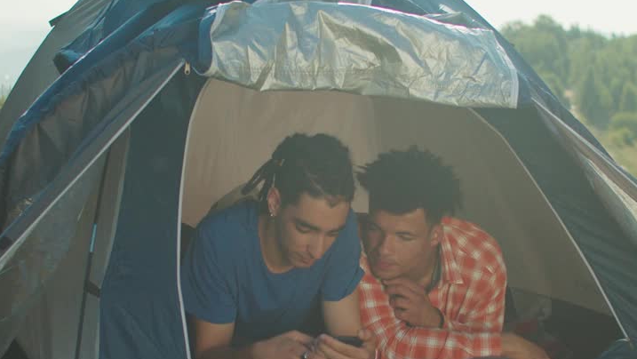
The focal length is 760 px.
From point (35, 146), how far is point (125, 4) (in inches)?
26.2

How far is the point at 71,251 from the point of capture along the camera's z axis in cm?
254

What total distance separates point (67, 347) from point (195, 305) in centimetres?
42

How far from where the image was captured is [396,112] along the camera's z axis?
146 inches

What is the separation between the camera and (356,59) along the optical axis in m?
2.10

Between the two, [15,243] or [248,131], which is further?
[248,131]

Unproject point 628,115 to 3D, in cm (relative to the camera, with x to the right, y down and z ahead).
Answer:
(2548, -521, 6243)

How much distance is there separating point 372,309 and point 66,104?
4.29 feet

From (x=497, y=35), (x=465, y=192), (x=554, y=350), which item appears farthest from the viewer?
(x=465, y=192)

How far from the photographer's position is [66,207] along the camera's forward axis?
204cm

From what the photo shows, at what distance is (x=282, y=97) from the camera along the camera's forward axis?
357 cm

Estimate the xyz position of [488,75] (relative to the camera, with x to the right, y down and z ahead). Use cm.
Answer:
(48, -29, 215)

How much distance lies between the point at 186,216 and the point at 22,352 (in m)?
1.03

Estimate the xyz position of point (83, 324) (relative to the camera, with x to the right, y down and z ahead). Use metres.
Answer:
(-0.73, 0.46, 2.38)

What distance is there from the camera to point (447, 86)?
7.03 feet

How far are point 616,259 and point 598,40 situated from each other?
81759mm

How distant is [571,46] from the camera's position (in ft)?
250

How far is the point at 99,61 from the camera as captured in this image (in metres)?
2.07

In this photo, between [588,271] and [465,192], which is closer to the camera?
[588,271]

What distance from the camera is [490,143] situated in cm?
333

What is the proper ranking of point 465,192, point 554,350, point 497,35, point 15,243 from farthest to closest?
point 465,192
point 554,350
point 497,35
point 15,243

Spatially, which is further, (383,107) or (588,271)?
(383,107)

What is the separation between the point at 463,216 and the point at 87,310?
1801mm
